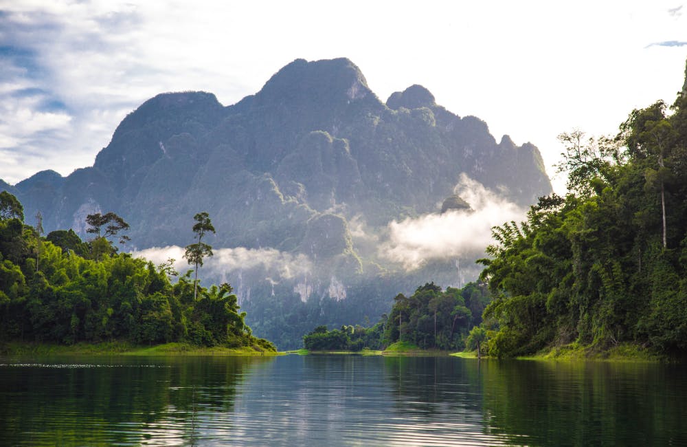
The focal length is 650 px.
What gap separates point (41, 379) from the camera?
31.8 m

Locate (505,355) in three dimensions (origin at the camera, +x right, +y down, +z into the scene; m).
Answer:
(18.33, 14.90, 74.00)

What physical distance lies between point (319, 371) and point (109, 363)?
20318 millimetres

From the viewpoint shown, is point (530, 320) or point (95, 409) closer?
point (95, 409)

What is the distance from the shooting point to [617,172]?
221ft

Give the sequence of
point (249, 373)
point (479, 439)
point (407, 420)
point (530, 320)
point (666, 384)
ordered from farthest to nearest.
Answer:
point (530, 320), point (249, 373), point (666, 384), point (407, 420), point (479, 439)

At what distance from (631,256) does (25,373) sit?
160ft

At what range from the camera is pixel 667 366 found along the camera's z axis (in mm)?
47094

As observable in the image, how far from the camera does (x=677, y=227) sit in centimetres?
5484

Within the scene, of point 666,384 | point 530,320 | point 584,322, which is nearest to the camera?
point 666,384

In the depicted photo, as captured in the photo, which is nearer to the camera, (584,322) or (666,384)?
(666,384)

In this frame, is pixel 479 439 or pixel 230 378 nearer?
pixel 479 439

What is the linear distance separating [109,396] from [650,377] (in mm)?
25865

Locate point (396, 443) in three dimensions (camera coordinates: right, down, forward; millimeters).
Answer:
(1105, 4572, 13562)

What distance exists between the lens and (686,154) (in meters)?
53.7

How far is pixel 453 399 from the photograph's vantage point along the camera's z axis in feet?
77.9

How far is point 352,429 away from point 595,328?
4988cm

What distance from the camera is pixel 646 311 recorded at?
54.3 meters

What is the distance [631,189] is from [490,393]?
124 feet

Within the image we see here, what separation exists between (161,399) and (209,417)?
553 cm

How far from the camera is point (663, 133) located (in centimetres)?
5659

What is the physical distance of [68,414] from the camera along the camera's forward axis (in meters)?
17.5

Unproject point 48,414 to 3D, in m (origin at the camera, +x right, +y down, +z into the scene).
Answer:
(-7.84, 5.07, 17.36)
